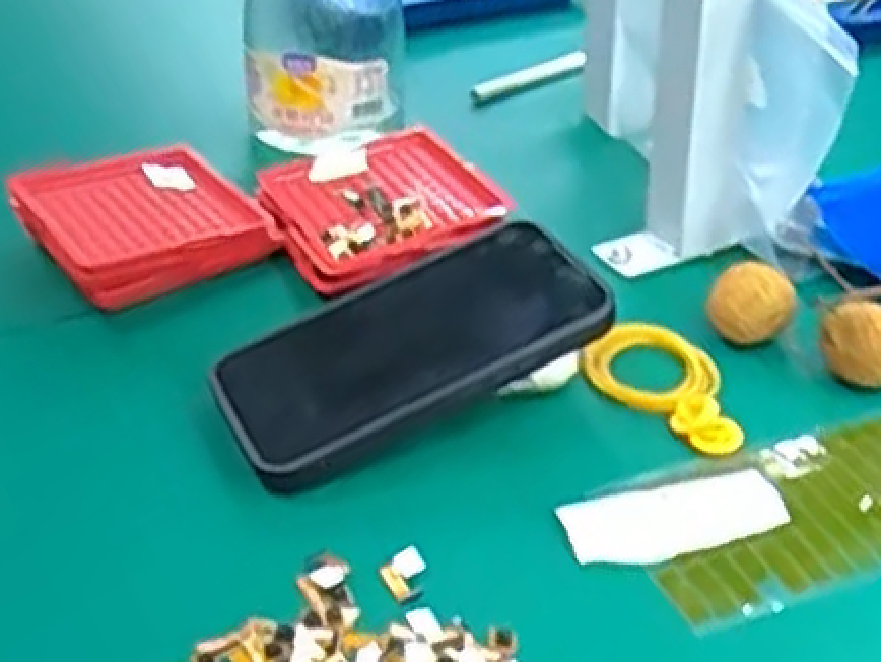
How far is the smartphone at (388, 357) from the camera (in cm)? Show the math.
Edge pixels: (236, 439), (584, 265)
Actual size across the view: about 16.0 cm
Size in the image = sqrt((584 - 236)^2 + (439 - 265)^2) = 389 px
Focal length: about 1260 px
Depth = focal length * actual size / size in the image = 1260 * 16.0 / 389 = 51.8 cm
